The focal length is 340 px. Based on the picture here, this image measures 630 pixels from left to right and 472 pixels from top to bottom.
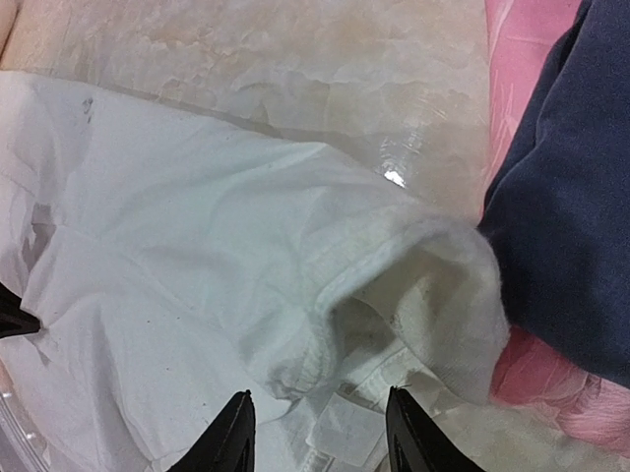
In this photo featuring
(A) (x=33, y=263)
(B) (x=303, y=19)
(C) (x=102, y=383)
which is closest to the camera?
(B) (x=303, y=19)

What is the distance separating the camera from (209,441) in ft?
0.21

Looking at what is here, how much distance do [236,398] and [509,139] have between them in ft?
0.37

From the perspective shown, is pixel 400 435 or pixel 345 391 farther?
pixel 345 391

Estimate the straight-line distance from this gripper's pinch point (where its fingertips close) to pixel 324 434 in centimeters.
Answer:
4.9

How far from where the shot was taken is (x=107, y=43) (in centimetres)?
19.1

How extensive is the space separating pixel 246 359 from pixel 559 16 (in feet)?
0.59

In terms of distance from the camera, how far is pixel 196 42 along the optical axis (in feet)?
0.51

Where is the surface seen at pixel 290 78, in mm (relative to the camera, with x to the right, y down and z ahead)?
(-11, -69, 136)

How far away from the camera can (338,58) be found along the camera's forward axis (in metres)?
0.13

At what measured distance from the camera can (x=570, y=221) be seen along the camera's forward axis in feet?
0.19

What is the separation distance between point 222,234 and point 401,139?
8.6 centimetres

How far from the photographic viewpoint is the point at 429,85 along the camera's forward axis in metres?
0.12

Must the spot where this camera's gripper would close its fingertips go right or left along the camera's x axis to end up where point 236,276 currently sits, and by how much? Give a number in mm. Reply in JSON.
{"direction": "left", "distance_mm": 36}

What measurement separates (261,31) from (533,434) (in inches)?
8.59

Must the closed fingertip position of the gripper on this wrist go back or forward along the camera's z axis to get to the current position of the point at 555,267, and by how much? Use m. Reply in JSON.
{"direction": "back", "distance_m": 0.032}

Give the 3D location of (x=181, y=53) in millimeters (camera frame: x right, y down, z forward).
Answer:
(-76, -103, 160)

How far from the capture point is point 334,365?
0.404 ft

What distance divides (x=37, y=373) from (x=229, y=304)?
279 mm

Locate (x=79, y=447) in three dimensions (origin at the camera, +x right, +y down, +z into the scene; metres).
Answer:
(-0.220, 0.198, 0.213)

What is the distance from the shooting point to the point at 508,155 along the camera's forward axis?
0.247 feet

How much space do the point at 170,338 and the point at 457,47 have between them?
0.19m

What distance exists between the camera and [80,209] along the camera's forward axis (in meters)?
0.19

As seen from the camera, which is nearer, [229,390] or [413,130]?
[413,130]

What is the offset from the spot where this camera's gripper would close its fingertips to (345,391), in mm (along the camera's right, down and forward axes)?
(10, 11, 33)

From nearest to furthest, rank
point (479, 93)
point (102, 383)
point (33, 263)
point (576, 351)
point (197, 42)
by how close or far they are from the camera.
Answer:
point (576, 351)
point (479, 93)
point (197, 42)
point (102, 383)
point (33, 263)

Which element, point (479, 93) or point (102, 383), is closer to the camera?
point (479, 93)
